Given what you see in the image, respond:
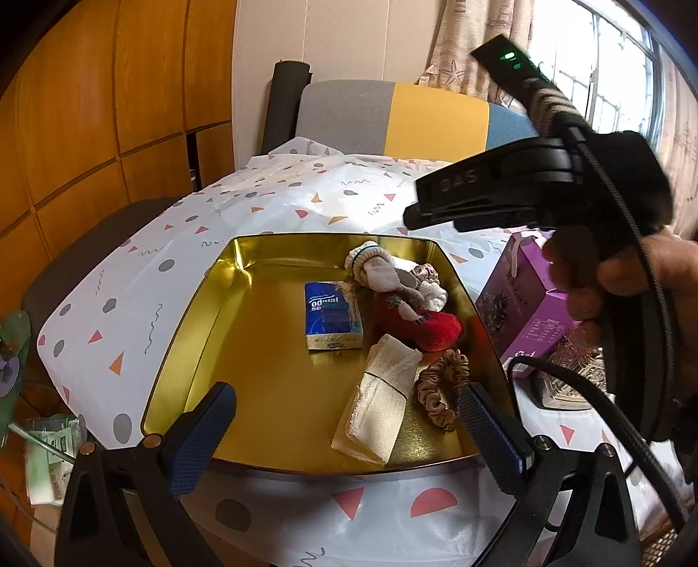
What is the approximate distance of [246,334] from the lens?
0.275 metres

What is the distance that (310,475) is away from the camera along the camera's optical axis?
0.138 meters

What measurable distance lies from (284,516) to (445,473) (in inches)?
5.15

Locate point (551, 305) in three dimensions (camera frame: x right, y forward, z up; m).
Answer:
(0.176, 0.182, 0.000)

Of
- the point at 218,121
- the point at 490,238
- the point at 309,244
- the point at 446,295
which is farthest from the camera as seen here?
the point at 218,121

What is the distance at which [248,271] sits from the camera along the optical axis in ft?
1.172

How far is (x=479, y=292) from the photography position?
362mm

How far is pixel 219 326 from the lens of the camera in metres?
0.281

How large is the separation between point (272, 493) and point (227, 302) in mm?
228

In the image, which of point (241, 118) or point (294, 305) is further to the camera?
point (241, 118)

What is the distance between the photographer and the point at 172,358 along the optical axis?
0.629ft

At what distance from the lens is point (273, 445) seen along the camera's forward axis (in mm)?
192

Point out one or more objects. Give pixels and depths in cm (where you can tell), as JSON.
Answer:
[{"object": "shallow gold metal tray", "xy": [191, 331], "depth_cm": 23.1}, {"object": "red plush toy", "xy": [430, 325], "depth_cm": 24.9}, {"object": "brown satin scrunchie", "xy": [441, 387]}, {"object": "folded cream gauze cloth", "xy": [379, 405], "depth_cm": 19.1}, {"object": "blue tissue pack", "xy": [331, 315], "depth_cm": 25.5}]

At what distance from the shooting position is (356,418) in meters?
0.176

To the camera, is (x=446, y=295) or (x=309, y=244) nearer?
(x=446, y=295)

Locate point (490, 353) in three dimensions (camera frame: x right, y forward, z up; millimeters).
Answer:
(127, 211, -43)

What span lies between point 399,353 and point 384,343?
0.017 metres

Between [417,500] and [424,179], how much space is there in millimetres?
219
